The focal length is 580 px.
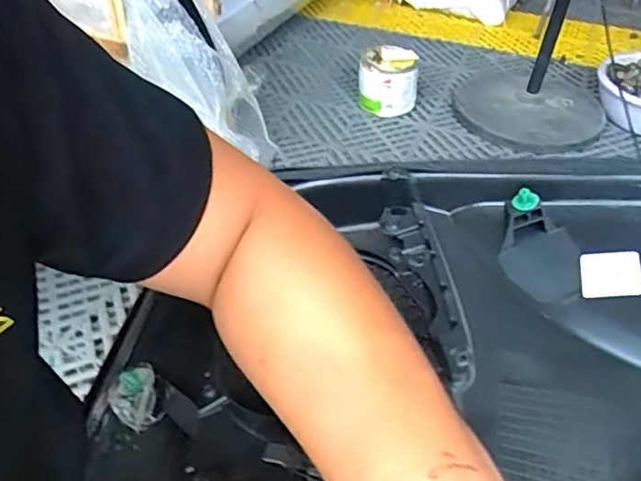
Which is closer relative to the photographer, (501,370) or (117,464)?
(501,370)

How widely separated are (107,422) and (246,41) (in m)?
1.944

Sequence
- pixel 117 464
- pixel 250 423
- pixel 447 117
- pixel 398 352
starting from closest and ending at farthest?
pixel 398 352 < pixel 117 464 < pixel 250 423 < pixel 447 117

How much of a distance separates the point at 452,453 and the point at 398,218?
272mm

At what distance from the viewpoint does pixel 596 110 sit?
1.735 metres

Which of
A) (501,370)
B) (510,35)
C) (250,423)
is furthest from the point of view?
(510,35)

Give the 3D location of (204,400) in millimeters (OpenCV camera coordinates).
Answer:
(-87, 120, 447)

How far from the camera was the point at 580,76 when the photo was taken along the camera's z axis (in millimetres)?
1874

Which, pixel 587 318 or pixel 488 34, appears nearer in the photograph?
pixel 587 318

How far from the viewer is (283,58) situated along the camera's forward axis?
2059 millimetres

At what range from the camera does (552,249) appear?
41.9 cm

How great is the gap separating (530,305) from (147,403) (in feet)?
0.869

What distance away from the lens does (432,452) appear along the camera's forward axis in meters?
0.246

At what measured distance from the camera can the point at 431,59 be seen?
210.6 centimetres

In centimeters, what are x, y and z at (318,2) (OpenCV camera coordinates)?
(-0.9, -107.4, 264.3)

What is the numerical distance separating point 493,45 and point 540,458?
2.302 m

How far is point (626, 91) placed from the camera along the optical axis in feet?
5.437

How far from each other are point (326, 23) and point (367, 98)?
2.323 feet

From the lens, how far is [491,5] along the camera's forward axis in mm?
2332

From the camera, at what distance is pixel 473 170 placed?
1.532 ft

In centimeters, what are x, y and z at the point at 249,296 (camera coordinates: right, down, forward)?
(-3.7, 2.9, 30.9)

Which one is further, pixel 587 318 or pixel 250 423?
pixel 250 423

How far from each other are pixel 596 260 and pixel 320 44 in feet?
6.517
